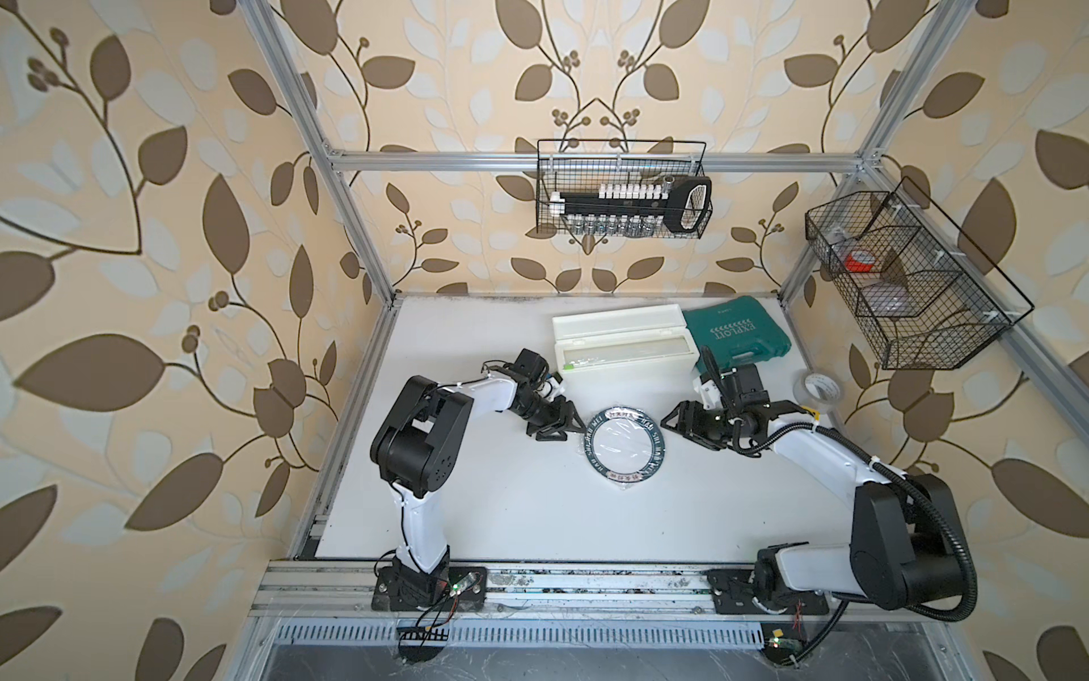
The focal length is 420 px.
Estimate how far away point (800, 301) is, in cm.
121.0
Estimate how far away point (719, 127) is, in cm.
88.8
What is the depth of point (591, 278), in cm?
123.2
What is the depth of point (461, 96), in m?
0.850
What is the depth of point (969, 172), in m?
0.705
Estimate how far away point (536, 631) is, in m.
0.721
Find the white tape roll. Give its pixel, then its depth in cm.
(819, 390), 102.5 cm
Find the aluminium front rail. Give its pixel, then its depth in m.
(507, 590), 0.763 m
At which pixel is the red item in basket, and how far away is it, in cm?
(862, 261), 82.2 cm
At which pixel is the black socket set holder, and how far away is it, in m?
(683, 204), 0.855 m
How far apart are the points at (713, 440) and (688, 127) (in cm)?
65.1
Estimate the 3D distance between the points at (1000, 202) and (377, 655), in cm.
123.8
